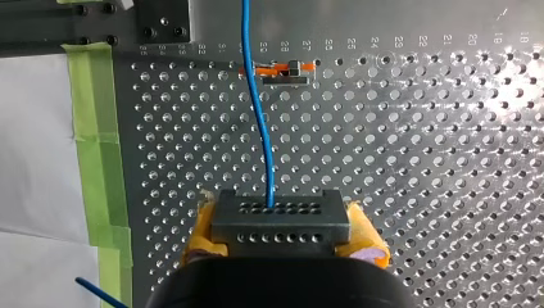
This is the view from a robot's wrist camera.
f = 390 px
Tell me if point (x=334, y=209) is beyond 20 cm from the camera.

no

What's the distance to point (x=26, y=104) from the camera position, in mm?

approx. 416 mm

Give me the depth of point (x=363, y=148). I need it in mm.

approx. 361 mm

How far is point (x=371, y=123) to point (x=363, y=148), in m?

approx. 0.024 m

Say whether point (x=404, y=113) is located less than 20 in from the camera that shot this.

yes

